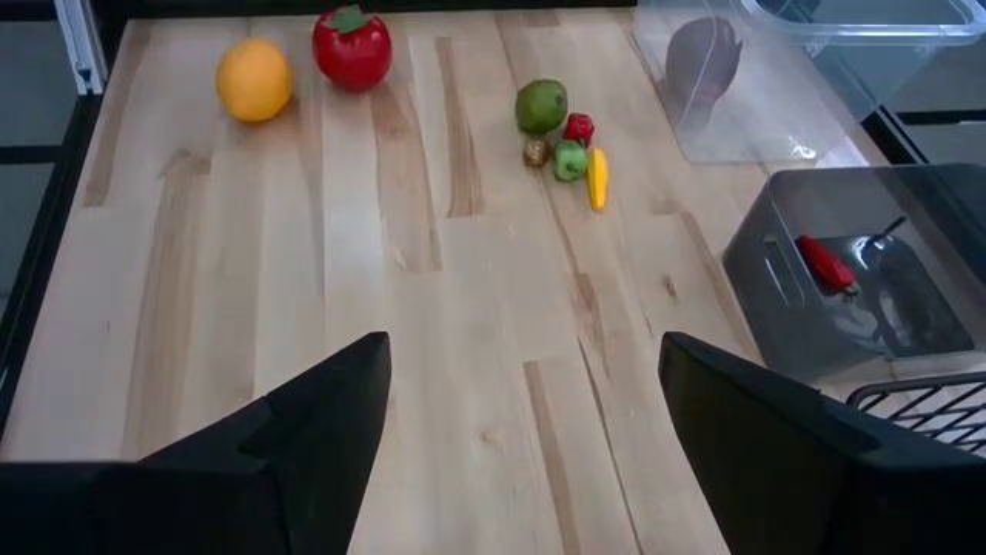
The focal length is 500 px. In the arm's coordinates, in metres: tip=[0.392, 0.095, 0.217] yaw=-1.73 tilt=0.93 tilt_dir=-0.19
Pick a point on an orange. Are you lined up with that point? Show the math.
Orange: pixel (254, 70)
Going straight down, the gripper lands at: (490, 509)
Offset right in the image ≈ -0.197 m
Offset up in the image ≈ 0.314 m
Image right, in the arm's axes = (cos(yaw), sin(yaw)) = (cos(-1.73), sin(-1.73)) = (-0.159, -0.987)
Image up, in the arm's axes = (-sin(yaw), cos(yaw)) = (0.987, -0.159)
Move = offset right × image right + offset up × image up = -0.197 × (-0.159, -0.987) + 0.314 × (0.987, -0.159) = (0.341, 0.145) m
Goal = tip + move = (0.392, 0.095) + (0.341, 0.145) = (0.733, 0.240) m
Length of the move = √(0.341² + 0.145²) = 0.371 m
Lined up (within 0.02 m)? 0.371 ≥ 0.02, so no
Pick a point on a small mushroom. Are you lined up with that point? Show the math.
Small mushroom: pixel (535, 147)
Going straight down, the gripper lands at: (490, 509)
Offset right in the image ≈ 0.036 m
Offset up in the image ≈ 0.283 m
Image right, in the arm's axes = (cos(yaw), sin(yaw)) = (cos(-1.73), sin(-1.73)) = (-0.159, -0.987)
Image up, in the arm's axes = (-sin(yaw), cos(yaw)) = (0.987, -0.159)
Move = offset right × image right + offset up × image up = 0.036 × (-0.159, -0.987) + 0.283 × (0.987, -0.159) = (0.274, -0.081) m
Goal = tip + move = (0.392, 0.095) + (0.274, -0.081) = (0.666, 0.014) m
Length of the move = √(0.274² + (-0.081)²) = 0.286 m
Lined up (within 0.02 m)? 0.286 ≥ 0.02, so no
